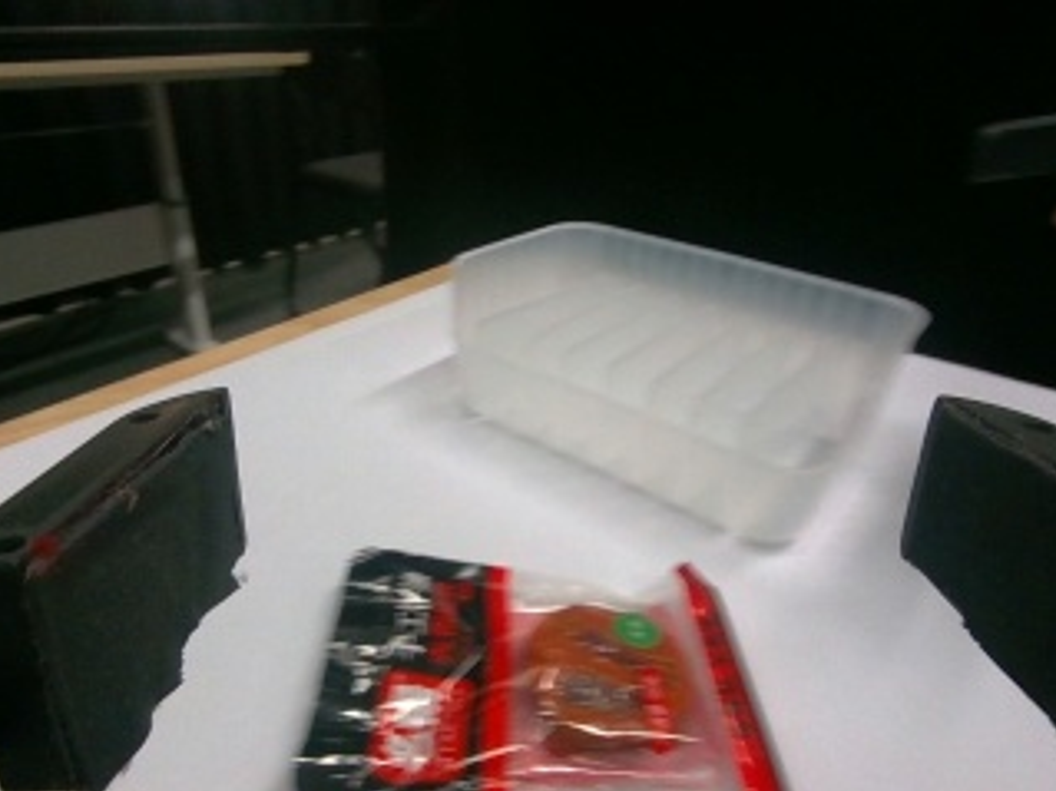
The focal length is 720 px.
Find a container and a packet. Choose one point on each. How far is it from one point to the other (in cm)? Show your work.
Container: pixel (690, 362), depth ≈ 37.8 cm
Packet: pixel (518, 683), depth ≈ 25.0 cm
Offset across the image ≈ 15.0 cm
Depth offset = 37.8 − 25.0 = 12.8 cm
Total distance = √(offset across the image² + depth offset²) = √(15.0² + 12.8²) = 19.7 cm
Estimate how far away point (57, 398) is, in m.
1.691
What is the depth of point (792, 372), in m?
0.377
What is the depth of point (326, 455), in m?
0.402
